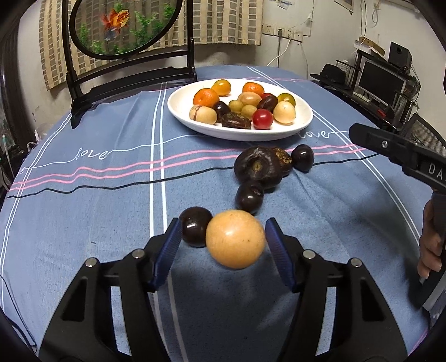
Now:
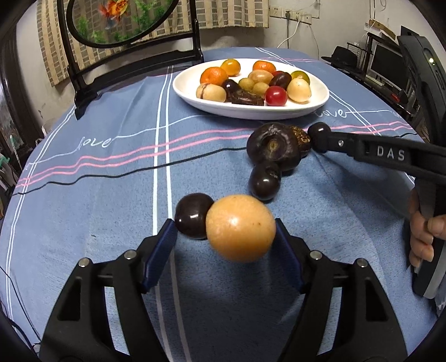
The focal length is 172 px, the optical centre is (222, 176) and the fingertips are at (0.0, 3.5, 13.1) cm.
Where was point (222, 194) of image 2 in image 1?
[212, 209]
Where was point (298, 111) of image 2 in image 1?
[282, 134]
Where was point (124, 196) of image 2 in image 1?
[122, 207]
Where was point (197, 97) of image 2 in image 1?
[190, 118]
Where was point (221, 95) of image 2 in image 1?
[212, 117]
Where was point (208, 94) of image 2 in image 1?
[201, 116]
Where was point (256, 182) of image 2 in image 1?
[241, 198]
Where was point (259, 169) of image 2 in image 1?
[245, 187]
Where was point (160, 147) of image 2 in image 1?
[156, 164]
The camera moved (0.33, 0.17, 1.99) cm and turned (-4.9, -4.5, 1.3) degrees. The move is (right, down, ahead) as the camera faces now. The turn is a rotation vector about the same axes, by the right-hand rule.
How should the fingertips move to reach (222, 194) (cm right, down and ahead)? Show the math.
Same point in image 1: (212, 209)
Lens distortion: small
Without the rotation = (212, 209) rotated by (4.9, 4.5, -1.3) degrees = (226, 194)
Shift in x = 226 - 222 = 4 px, too small to triangulate
Depth ~ 14.3 cm
Right of the camera = (x - centre x) * depth / focal length = (222 - 222) * 14.3 / 172 = 0.0 cm
Down from the camera = (y - centre y) * depth / focal length = (194 - 176) * 14.3 / 172 = 1.5 cm
From the fingertips = (right, down, depth) - fingertips = (0.0, 1.5, 14.3) - (0.0, 3.5, 13.1) = (0.0, -2.0, 1.2) cm
Between the fingers? no
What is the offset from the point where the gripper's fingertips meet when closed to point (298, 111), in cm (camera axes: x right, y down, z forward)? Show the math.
Same point in image 1: (282, 134)
Lens distortion: too large to triangulate
Depth ~ 17.2 cm
Right of the camera ~ 8.6 cm
Down from the camera ~ -7.4 cm
From the fingertips = (right, down, depth) - fingertips = (8.6, -7.4, 17.2) - (0.0, 3.5, 13.1) = (8.6, -10.9, 4.1) cm
Between the fingers? no
